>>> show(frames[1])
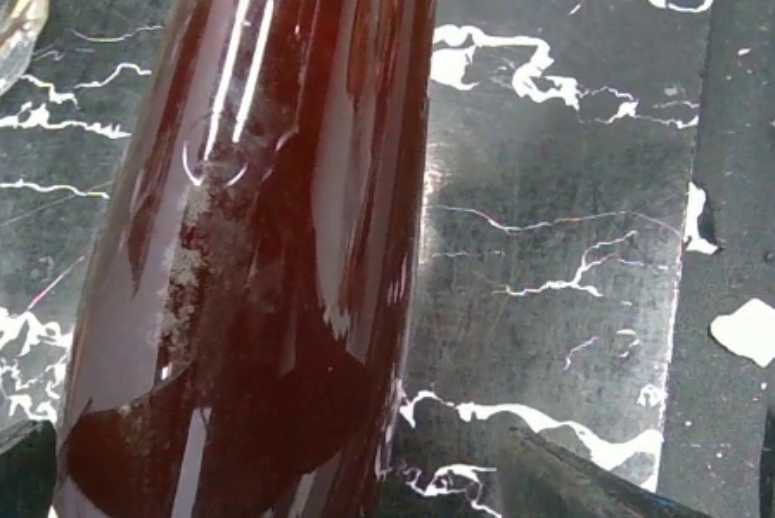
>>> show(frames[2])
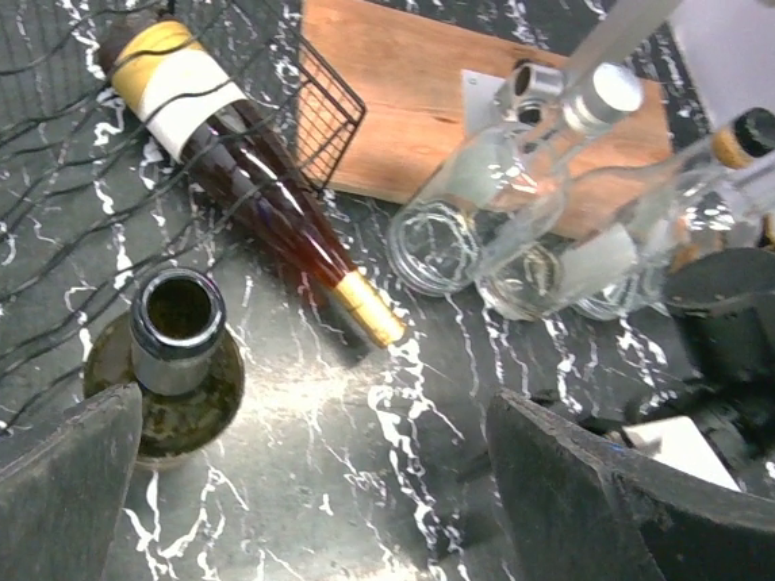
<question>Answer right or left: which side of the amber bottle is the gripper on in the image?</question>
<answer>Right</answer>
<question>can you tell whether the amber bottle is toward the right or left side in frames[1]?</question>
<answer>Left</answer>
